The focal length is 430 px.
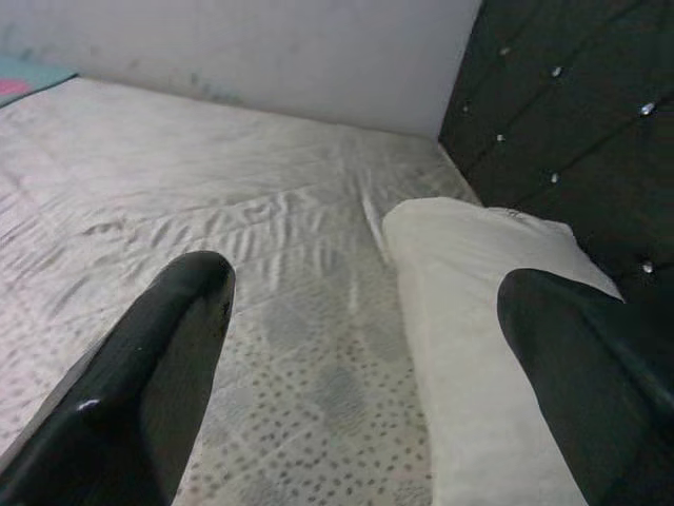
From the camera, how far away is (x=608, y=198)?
695mm

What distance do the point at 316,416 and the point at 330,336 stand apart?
0.443 ft

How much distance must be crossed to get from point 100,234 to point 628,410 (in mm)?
771

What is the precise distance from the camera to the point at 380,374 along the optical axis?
57.8cm

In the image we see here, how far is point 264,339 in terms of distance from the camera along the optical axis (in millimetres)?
582

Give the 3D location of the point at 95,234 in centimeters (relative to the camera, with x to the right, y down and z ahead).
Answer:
(-40.1, -3.1, 69.4)

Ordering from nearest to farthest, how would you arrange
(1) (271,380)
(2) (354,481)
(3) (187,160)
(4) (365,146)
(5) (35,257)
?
(2) (354,481), (1) (271,380), (5) (35,257), (3) (187,160), (4) (365,146)

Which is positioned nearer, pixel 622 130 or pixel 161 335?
pixel 161 335

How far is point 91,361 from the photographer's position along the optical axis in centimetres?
6.3

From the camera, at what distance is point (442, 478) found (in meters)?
0.389

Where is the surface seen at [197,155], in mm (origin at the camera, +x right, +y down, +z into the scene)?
(-344, -231, 1013)

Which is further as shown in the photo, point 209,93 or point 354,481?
point 209,93

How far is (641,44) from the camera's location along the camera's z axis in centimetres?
67.0

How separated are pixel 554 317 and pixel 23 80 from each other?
1.500 metres

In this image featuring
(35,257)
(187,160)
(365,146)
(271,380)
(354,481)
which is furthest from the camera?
(365,146)

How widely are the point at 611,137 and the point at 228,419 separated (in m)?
0.715

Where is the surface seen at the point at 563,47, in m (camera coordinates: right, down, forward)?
(0.434, -0.405, 0.847)

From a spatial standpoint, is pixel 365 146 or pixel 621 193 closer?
pixel 621 193

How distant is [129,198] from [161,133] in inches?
13.49

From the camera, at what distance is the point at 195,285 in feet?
0.269

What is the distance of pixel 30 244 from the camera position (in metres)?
0.646

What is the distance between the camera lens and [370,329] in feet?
2.120

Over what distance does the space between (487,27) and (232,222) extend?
2.975 feet
